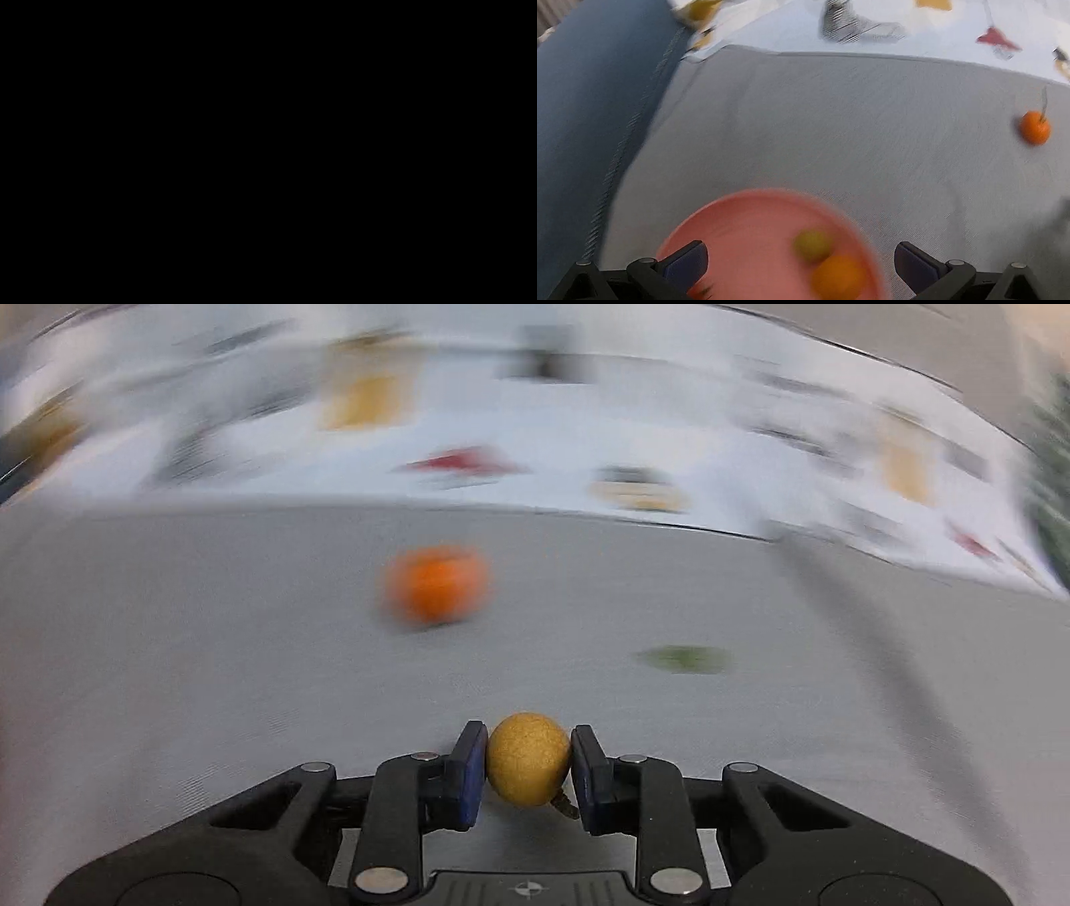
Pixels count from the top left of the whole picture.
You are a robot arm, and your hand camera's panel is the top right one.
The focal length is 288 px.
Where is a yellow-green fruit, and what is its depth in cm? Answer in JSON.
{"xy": [812, 243], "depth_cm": 21.9}
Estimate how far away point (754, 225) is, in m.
0.242
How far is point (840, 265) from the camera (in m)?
0.197
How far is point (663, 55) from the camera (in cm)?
35.2
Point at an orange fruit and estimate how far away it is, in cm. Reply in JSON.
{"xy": [838, 281], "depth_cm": 19.2}
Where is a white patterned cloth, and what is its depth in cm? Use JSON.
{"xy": [887, 4], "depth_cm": 37.5}
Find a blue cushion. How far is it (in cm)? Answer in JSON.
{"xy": [578, 100], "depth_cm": 22.0}
